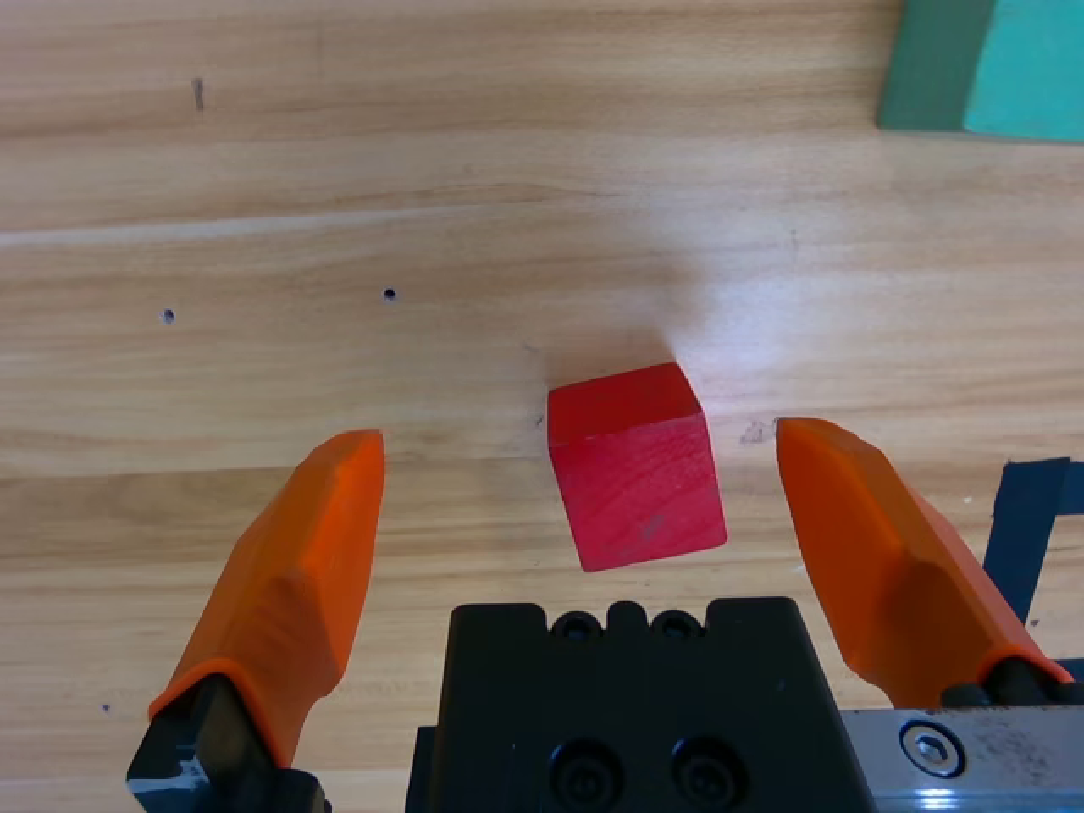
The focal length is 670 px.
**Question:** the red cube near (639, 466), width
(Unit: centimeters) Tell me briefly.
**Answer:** About 3.9cm.

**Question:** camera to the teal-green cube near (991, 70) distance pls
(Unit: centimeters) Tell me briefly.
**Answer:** About 13.2cm from the camera.

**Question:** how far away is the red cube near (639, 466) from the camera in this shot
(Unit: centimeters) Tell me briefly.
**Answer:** Approximately 16.7cm.

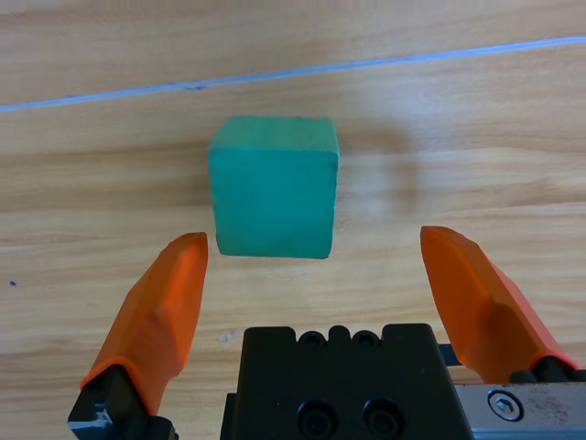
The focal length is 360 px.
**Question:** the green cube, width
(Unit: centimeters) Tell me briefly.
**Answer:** About 4.0cm.

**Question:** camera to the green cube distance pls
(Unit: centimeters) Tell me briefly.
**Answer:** About 11.5cm from the camera.

